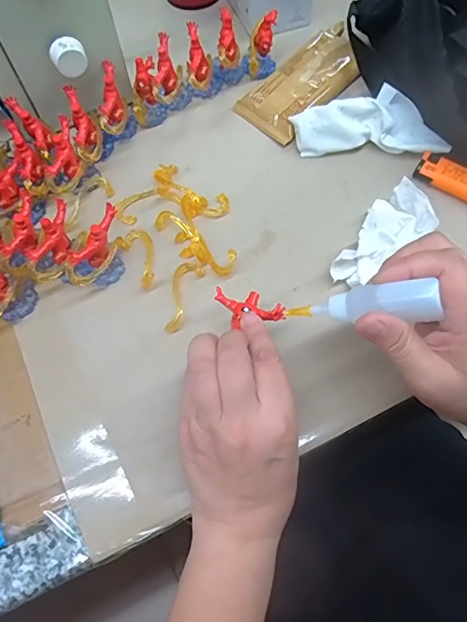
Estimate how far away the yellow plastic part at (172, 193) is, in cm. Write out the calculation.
Edges: (116, 205), (229, 203)
True span ≈ 9.3 cm
Span in the image = √((229 - 116)² + (205 - 203)²) = 113 px
Focal length ≈ 460 px
Depth = focal length × true span / span in the image = 460 × 9.3 / 113 = 37.9 cm
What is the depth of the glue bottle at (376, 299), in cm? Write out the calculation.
Edges: (311, 312), (441, 299)
True span ≈ 7.3 cm
Span in the image = √((441 - 311)² + (312 - 299)²) = 131 px
Depth = focal length × true span / span in the image = 460 × 7.3 / 131 = 25.6 cm
